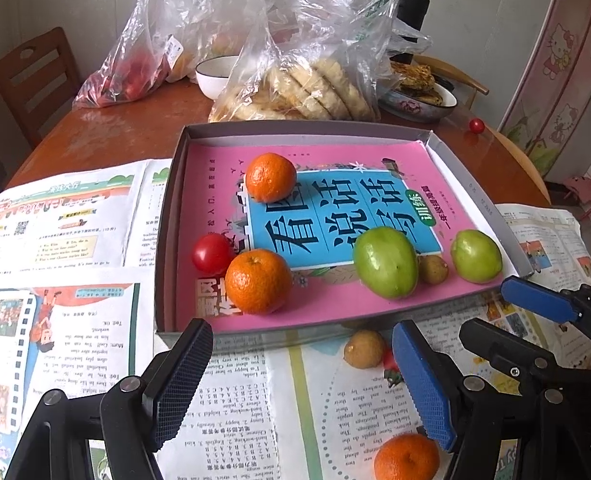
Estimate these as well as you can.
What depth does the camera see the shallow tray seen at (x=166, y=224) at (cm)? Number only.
20.5
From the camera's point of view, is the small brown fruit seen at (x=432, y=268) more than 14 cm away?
yep
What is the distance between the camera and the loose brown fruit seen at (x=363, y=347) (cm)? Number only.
16.9
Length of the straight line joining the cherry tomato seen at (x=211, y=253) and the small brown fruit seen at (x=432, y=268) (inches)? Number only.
6.4
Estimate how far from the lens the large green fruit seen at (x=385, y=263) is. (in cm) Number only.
18.9
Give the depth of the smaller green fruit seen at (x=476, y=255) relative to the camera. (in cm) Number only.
20.7
